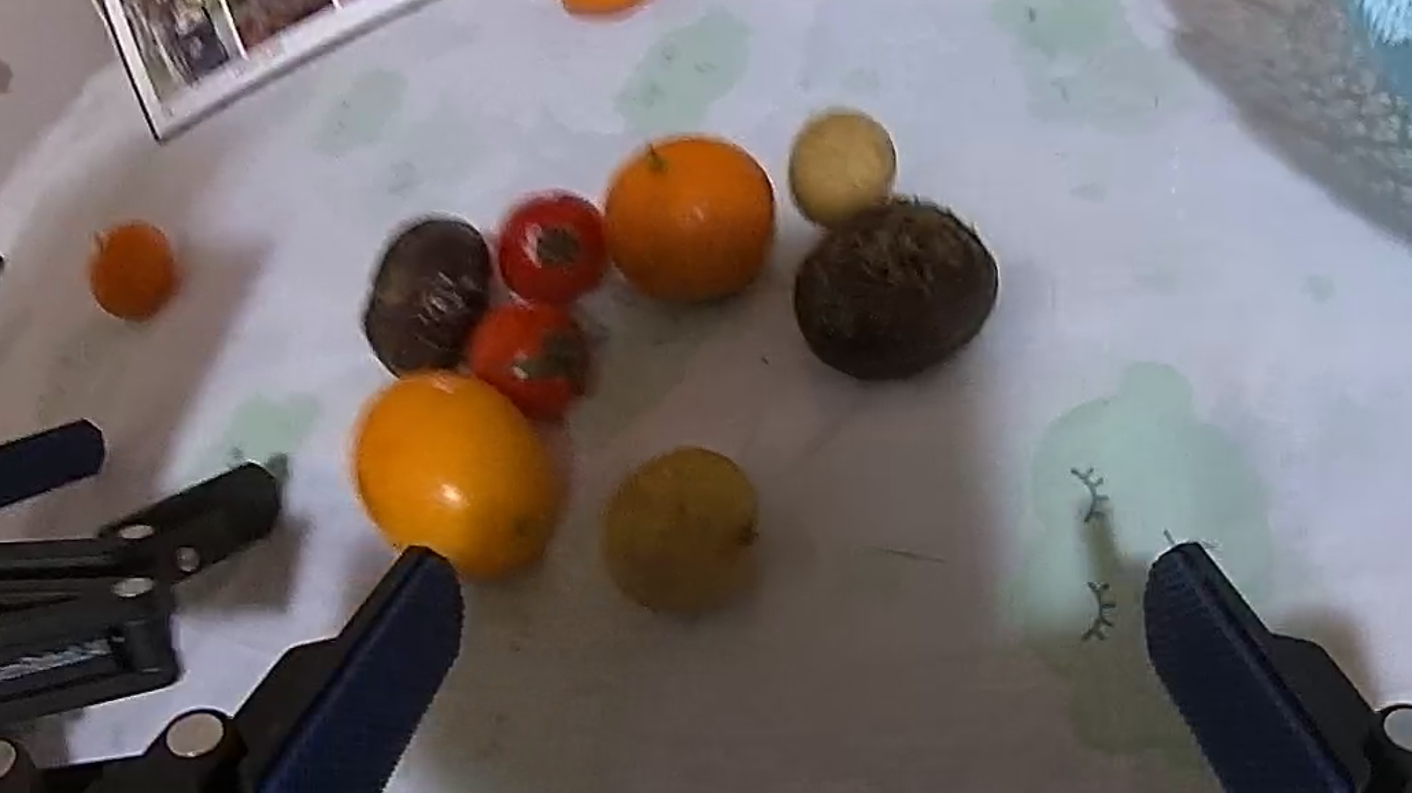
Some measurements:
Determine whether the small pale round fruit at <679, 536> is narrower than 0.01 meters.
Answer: Nope.
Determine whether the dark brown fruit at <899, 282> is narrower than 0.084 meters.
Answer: Yep.
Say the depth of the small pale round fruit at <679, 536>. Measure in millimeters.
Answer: Approx. 130 millimeters.
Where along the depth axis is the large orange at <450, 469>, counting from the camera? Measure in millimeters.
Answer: Approx. 136 millimeters.
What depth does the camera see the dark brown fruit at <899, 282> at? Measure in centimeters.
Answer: Approx. 15.6 centimeters.
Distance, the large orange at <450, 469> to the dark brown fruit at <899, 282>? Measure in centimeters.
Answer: Approx. 8.8 centimeters.
